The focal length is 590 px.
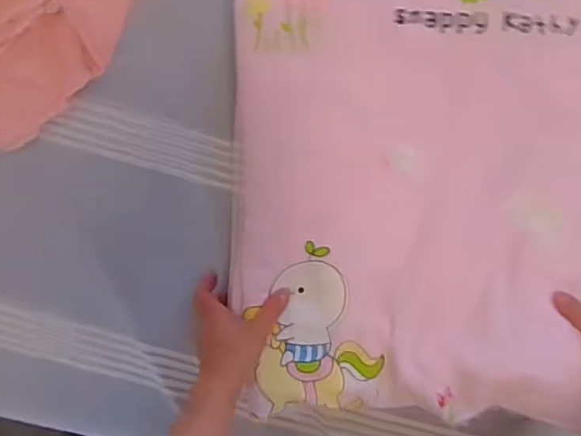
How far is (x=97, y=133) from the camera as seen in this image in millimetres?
655

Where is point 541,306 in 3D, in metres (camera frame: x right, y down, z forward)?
(0.235, 0.083, 0.538)

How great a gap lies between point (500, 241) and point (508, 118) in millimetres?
113

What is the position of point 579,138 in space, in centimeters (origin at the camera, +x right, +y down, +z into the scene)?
(25.8, -7.0, 51.8)

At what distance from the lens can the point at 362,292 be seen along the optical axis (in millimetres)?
578

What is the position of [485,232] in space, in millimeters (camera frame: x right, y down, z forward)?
(185, 15, 552)

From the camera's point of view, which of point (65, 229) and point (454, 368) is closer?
point (454, 368)

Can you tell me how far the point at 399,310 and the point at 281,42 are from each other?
275 mm

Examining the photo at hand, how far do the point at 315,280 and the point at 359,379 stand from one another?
0.112 m

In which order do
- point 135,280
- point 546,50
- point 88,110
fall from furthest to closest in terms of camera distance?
1. point 135,280
2. point 88,110
3. point 546,50

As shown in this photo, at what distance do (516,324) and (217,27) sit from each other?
41.5 cm

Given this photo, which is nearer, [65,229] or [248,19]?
[248,19]

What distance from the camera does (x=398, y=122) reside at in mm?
556

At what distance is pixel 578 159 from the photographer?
20.48 inches

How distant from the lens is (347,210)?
57.4 centimetres

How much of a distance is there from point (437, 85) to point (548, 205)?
15.0cm

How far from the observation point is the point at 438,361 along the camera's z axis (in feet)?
1.847

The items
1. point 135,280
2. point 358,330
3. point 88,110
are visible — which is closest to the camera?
point 358,330

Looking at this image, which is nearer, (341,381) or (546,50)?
(546,50)

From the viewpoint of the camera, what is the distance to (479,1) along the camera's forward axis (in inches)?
20.76

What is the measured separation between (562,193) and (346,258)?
207 mm

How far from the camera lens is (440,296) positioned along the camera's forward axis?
1.845ft

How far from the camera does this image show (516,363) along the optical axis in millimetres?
547
